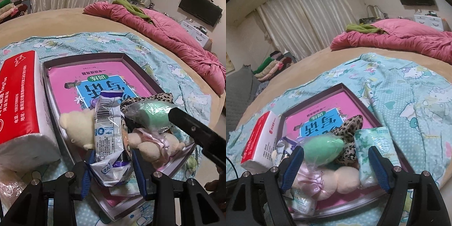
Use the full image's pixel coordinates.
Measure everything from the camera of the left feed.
Q: I need to know: is the wipes packet at <110, 133> nearer the camera than the flat box at <129, 60> is?
A: yes
Q: The big red tissue pack at <13, 110> to the wipes packet at <110, 133>, how far? Answer in cm. Roughly is fine.
A: 10
Q: The big red tissue pack at <13, 110> or the spot at pixel <48, 123>, farther from camera?
A: spot at pixel <48, 123>
Q: how far between the spot at pixel <80, 51> and the flat box at <129, 60>
Answer in cm. Roughly is fine.
A: 16
Q: Of the two, the spot at pixel <192, 65> and the spot at pixel <68, 39>, which one is farther back?
A: spot at pixel <192, 65>
